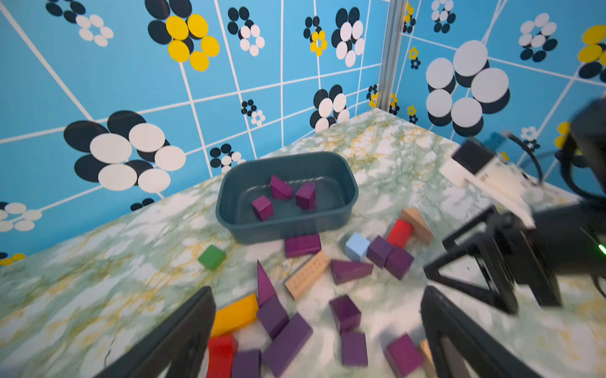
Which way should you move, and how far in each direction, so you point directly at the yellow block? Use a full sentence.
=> The horizontal and vertical correction to target the yellow block is 106 mm to the left and 195 mm down.
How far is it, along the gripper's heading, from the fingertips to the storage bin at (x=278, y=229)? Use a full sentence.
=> Measured along the approach axis, the fingertips are short of the storage bin by 214 mm.
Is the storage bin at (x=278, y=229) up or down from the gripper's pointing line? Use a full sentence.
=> For pointing at the storage bin at (x=278, y=229), the required vertical shift in the tool frame is down.
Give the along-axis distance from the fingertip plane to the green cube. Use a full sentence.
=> Only counting the approach direction, the green cube is forward of the fingertip plane by 189 mm.
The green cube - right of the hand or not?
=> no
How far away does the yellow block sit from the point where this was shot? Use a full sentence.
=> The camera sees the yellow block at a depth of 285 mm.
